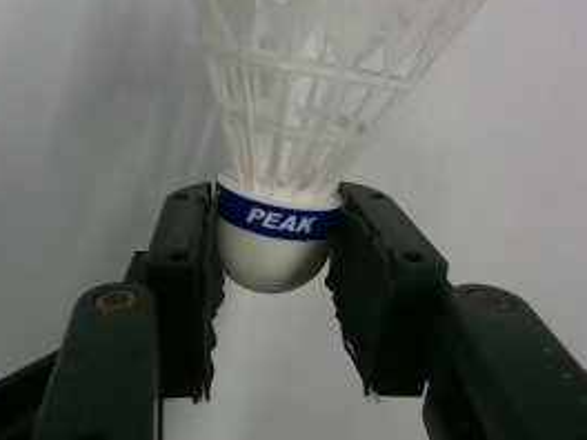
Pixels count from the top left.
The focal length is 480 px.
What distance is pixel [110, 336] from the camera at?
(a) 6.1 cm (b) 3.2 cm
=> (a) 6.1 cm
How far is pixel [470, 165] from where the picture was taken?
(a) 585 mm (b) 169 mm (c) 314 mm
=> (b) 169 mm
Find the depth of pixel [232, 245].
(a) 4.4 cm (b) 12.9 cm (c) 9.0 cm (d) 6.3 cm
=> (c) 9.0 cm
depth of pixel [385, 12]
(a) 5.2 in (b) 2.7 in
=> (b) 2.7 in
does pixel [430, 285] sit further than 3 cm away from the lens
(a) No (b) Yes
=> (b) Yes
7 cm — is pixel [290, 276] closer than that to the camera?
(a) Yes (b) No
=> (b) No
